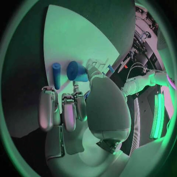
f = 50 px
What would the blue peg seen at (55, 75) measure tip to tip? Measure in cm.
~5 cm.

